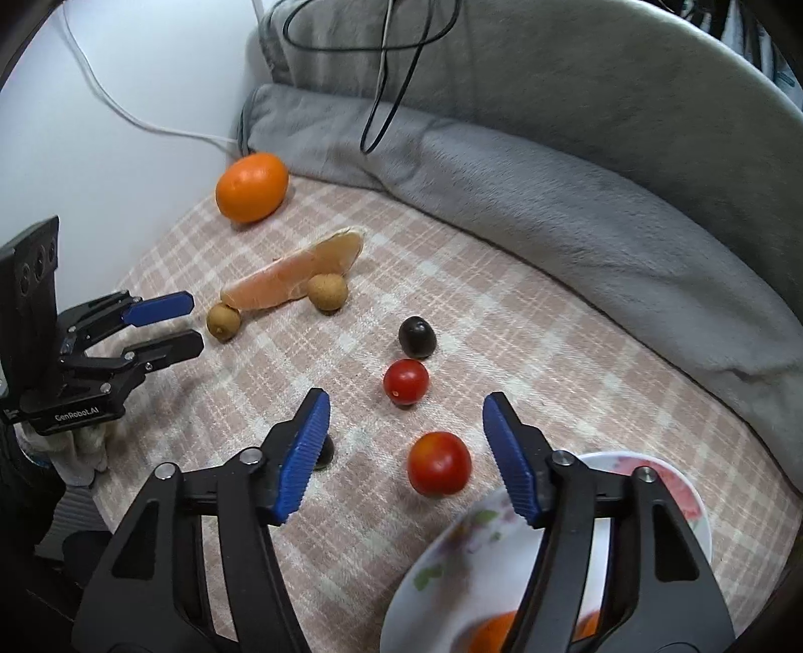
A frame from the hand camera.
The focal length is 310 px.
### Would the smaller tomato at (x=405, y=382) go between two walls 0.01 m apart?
no

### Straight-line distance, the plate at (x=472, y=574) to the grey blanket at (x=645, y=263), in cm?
roughly 19.7 cm

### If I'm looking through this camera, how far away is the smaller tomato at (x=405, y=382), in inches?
roughly 6.0 in

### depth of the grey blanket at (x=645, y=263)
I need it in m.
roughly 0.147 m

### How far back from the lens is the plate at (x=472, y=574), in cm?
roughly 10.2 cm

